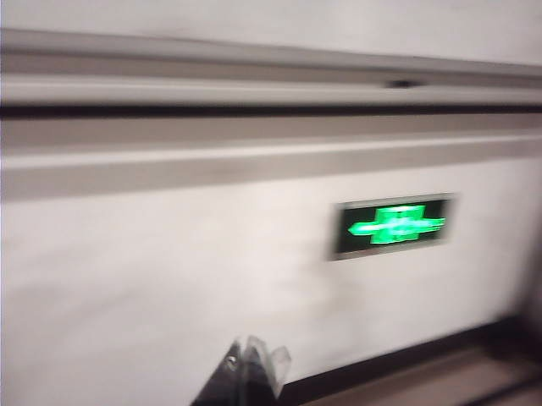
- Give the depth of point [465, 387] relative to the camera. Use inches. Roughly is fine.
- 53 in
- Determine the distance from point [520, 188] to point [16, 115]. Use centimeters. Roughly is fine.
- 133 cm
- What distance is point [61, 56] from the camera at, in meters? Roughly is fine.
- 0.33 m
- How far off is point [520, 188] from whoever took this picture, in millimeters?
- 1224 mm
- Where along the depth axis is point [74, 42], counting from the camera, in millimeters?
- 334 mm
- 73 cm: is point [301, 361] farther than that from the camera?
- Yes
